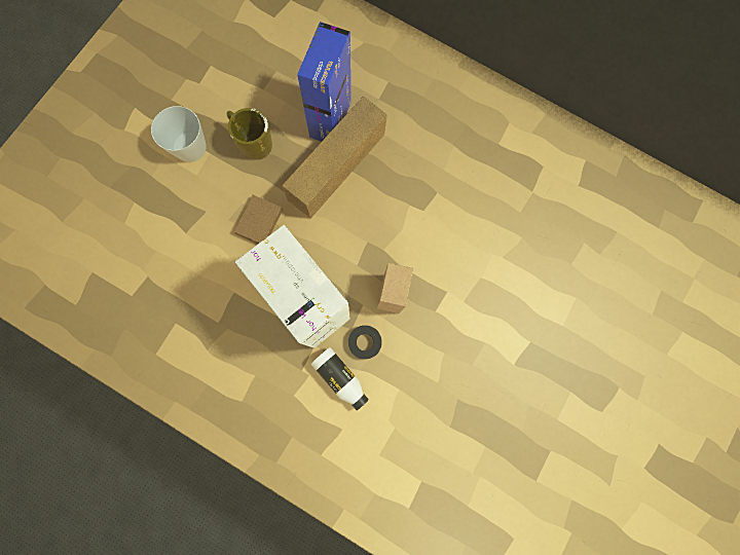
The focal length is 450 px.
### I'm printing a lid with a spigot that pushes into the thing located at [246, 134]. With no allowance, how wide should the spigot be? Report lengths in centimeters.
6 centimetres

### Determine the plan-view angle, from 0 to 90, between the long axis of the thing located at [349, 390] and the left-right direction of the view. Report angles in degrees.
49 degrees

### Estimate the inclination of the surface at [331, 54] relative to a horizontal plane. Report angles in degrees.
0 degrees

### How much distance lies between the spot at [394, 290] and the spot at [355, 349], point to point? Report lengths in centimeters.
15 centimetres

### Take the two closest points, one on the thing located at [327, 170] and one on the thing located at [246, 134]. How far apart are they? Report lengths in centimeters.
9 centimetres

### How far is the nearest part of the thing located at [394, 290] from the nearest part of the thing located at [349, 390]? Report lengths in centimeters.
11 centimetres

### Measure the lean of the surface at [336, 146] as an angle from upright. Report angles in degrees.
90 degrees

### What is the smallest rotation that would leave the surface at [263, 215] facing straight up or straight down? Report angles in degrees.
0 degrees

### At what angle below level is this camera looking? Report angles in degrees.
79 degrees

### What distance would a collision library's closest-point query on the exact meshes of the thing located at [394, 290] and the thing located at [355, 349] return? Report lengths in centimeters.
4 centimetres

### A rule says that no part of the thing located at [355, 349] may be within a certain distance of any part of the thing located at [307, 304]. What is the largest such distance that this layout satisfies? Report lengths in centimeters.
2 centimetres

